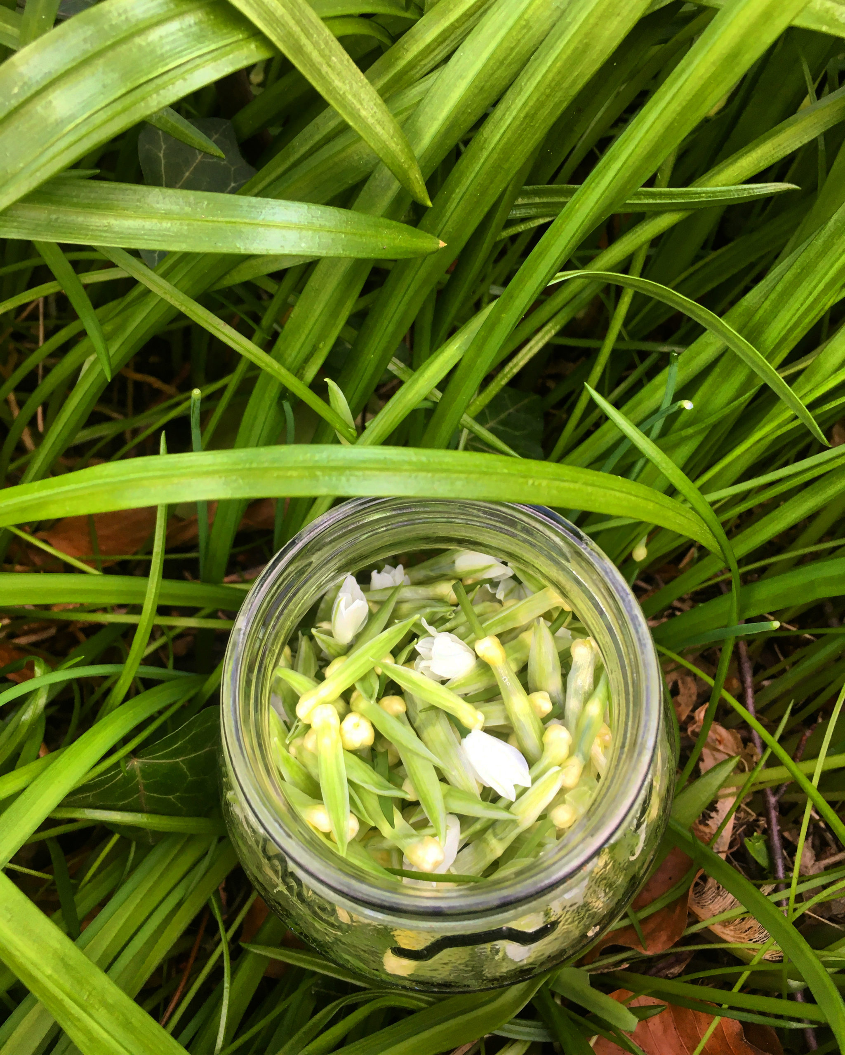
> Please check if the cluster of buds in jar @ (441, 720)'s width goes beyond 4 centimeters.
Yes.
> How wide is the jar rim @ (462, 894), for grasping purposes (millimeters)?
67 millimeters.
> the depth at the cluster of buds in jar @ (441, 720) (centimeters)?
19 centimeters.
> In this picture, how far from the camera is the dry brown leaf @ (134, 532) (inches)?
10 inches.
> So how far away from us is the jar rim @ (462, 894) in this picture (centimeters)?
17 centimeters.
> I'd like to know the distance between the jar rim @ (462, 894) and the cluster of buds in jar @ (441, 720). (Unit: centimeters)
3 centimeters.
